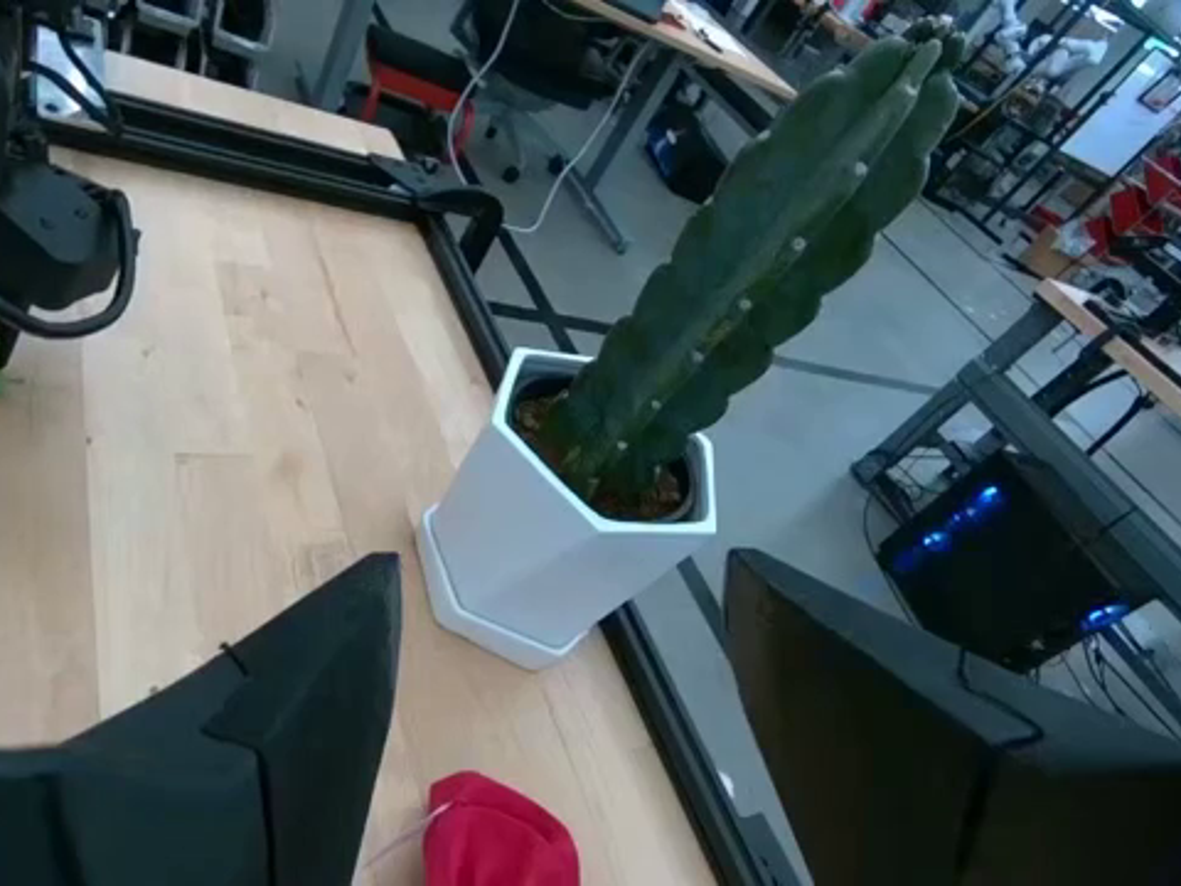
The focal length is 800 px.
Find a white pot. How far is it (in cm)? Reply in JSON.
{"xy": [537, 564], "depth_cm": 40.3}
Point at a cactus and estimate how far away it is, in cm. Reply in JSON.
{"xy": [820, 180], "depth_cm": 31.0}
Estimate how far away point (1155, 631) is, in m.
2.429
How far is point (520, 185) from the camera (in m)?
3.287
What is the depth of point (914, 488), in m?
2.668
